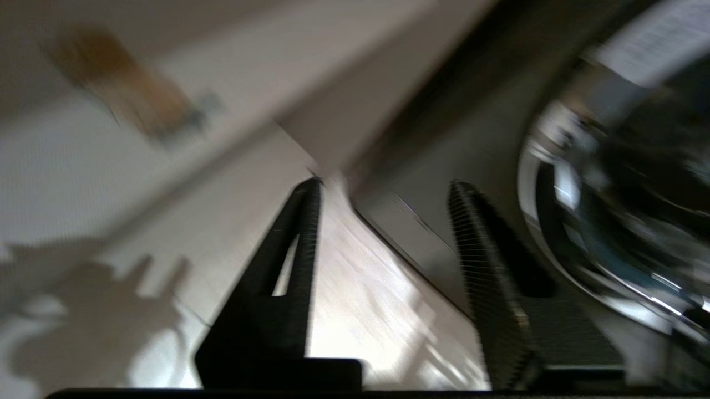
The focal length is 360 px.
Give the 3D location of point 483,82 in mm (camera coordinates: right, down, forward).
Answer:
(161, -155, 456)

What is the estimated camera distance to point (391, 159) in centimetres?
61.9

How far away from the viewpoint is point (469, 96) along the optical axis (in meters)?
0.477

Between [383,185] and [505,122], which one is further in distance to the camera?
[383,185]

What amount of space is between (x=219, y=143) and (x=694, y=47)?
42.4 centimetres

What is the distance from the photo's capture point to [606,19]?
1.119 feet

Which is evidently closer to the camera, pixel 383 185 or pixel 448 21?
pixel 448 21

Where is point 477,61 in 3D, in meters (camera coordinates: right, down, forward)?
(0.152, -0.180, 0.454)

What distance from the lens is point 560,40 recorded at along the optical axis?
375 millimetres

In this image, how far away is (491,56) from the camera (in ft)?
1.438

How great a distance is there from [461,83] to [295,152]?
0.369 m

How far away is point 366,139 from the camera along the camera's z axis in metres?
0.623

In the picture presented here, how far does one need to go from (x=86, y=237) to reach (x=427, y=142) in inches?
17.85

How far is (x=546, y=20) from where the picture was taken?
1.243 feet

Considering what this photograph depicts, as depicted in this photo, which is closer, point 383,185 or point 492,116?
point 492,116

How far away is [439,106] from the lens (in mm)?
517

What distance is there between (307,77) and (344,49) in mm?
76

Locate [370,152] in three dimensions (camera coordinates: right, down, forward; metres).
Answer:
(0.023, -0.092, 0.651)

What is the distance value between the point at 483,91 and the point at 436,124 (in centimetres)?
8.9

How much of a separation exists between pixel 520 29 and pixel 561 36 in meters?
0.047

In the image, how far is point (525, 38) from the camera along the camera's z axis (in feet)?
1.314
